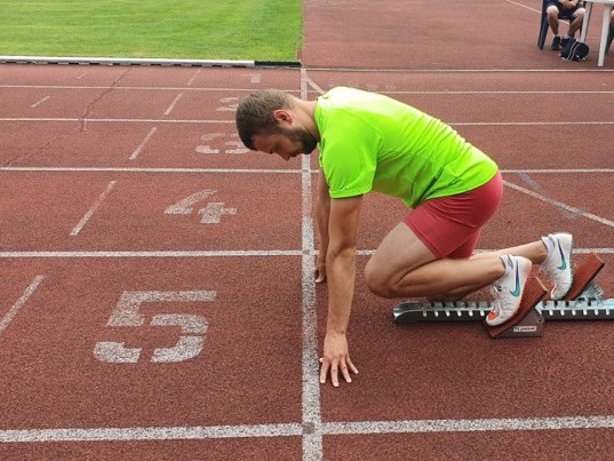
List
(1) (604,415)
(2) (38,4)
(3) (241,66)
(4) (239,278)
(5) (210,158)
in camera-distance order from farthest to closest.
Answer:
(2) (38,4) > (3) (241,66) > (5) (210,158) > (4) (239,278) > (1) (604,415)

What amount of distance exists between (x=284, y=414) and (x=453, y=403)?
0.83 meters

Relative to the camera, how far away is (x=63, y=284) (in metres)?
4.70

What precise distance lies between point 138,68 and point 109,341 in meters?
9.47

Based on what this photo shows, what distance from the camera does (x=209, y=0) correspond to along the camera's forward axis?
2340 cm

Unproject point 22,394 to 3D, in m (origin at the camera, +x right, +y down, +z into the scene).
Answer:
(-1.41, 0.81, 3.56)

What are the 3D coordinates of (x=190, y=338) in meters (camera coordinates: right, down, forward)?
(-0.66, 0.61, 4.02)

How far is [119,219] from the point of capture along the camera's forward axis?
5.79 meters

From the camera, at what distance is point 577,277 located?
4.18 meters

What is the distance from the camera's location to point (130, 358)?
3.82 metres

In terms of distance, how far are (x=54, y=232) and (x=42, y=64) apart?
8251 mm

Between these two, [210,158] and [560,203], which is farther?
[210,158]

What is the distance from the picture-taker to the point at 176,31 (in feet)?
54.8

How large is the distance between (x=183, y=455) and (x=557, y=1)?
1350 centimetres

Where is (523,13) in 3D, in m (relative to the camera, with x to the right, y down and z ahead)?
(6.83, -6.87, 21.50)

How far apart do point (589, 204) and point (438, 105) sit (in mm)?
4202

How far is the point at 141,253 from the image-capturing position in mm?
5151

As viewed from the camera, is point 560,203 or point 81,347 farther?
point 560,203

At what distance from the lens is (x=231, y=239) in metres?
5.41

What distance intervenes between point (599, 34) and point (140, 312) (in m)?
16.0

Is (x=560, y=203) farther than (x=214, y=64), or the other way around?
(x=214, y=64)

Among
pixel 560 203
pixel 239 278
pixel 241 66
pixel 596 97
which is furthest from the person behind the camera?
pixel 241 66

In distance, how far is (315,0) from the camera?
80.8 feet
